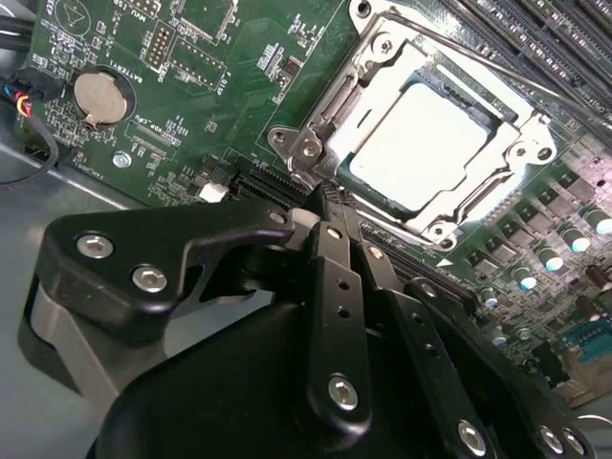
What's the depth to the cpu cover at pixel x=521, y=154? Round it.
15 centimetres.

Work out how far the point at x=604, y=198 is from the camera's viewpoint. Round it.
17 centimetres.

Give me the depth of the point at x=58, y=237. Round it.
7 centimetres.

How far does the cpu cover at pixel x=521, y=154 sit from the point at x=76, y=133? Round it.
18 centimetres.

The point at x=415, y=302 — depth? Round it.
10 centimetres.

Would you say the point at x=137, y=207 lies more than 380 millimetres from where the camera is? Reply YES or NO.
NO.

